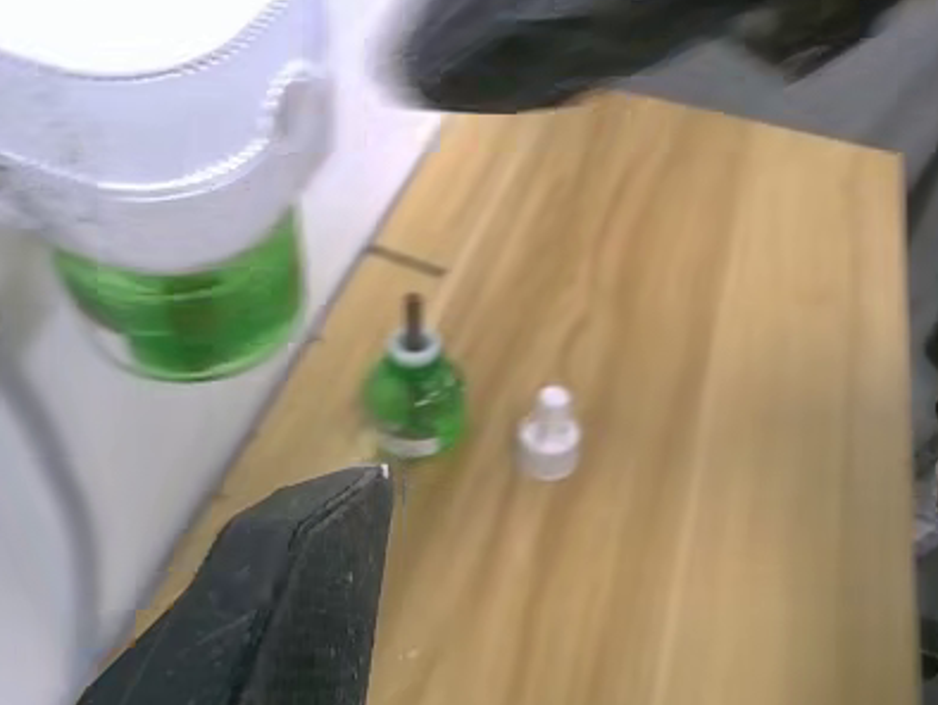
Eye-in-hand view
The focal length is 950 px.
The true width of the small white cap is 2.8 cm.
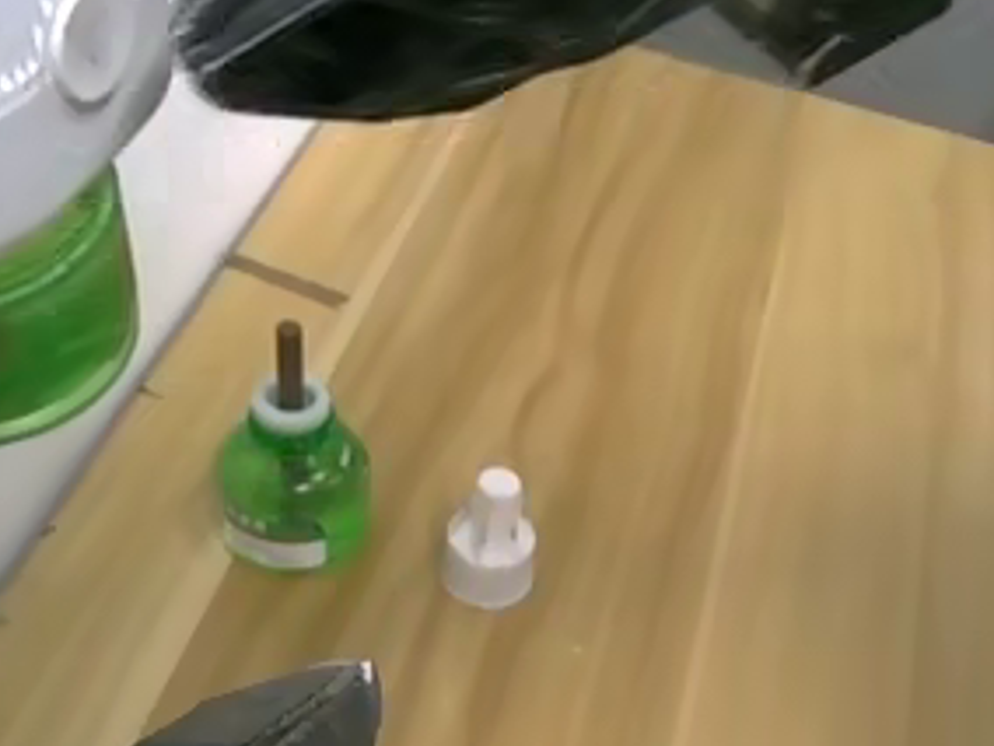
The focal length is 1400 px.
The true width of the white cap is 2.5 cm.
